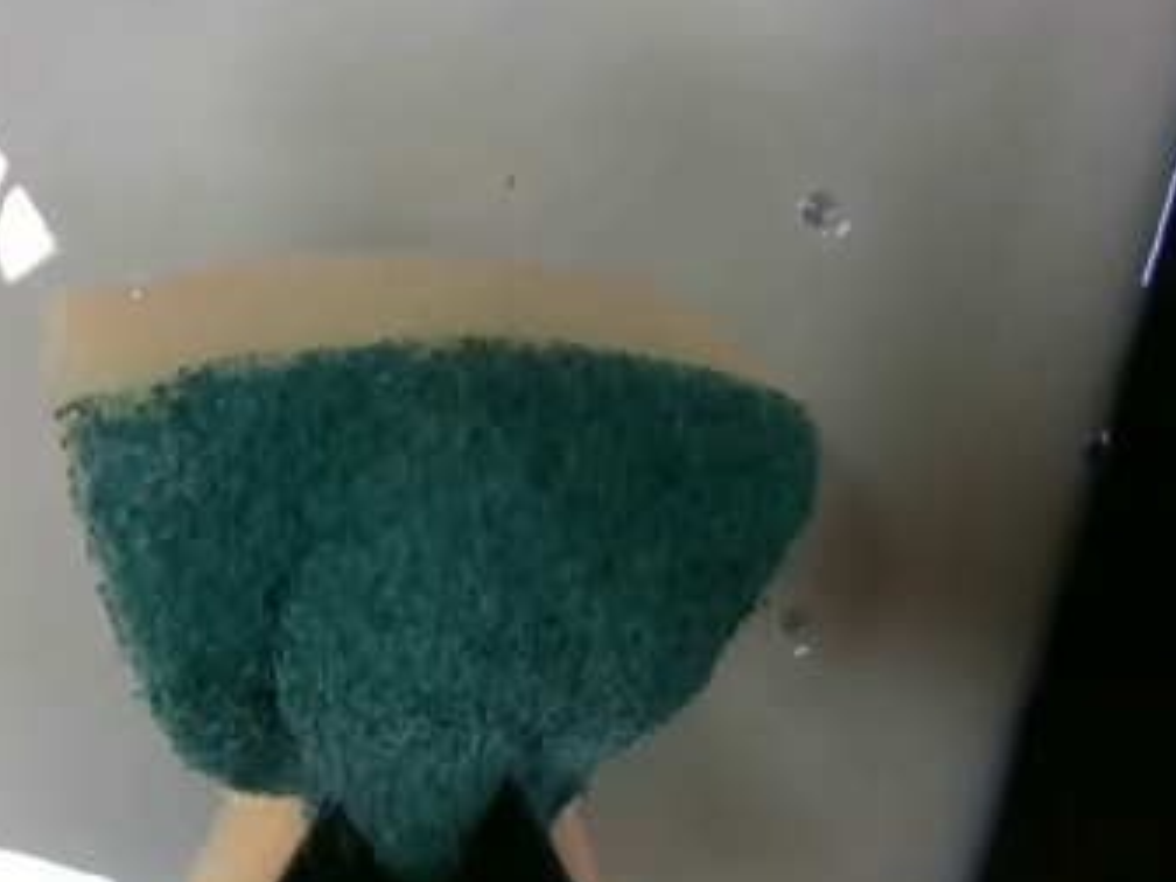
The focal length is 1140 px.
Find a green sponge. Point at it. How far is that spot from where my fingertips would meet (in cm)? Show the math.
Where the fingertips would meet: pixel (422, 845), depth ≈ 9.5 cm
Green sponge: pixel (442, 540), depth ≈ 8.8 cm
Ahead = object depth − fingertip depth = 8.8 − 9.5 = -0.7 cm
Right of the fingertips ≈ 0.2 cm
Down from the fingertips ≈ -2.6 cm
Straight-line distance = √(ahead² + right² + down²) = √((-0.7)² + 0.2² + (-2.6)²) = 2.7 cm
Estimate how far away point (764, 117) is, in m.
0.12
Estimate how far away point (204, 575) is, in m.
0.09
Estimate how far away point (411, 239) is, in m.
0.12
